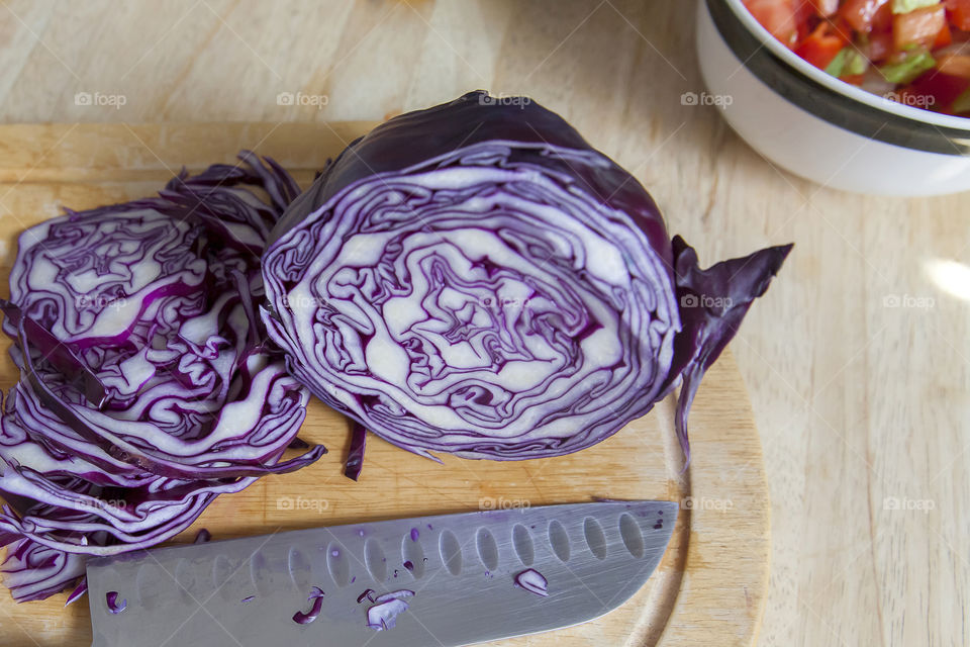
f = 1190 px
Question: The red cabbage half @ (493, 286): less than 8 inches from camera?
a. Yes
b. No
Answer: b

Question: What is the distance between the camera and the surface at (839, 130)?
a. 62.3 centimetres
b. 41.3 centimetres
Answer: b

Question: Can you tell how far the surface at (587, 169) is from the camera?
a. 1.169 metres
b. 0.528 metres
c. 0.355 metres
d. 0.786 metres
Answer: c

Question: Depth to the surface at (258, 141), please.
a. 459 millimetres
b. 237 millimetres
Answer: a

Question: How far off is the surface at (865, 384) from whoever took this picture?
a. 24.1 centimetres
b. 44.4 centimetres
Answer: b

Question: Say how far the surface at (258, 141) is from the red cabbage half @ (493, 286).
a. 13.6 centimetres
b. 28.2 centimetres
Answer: a

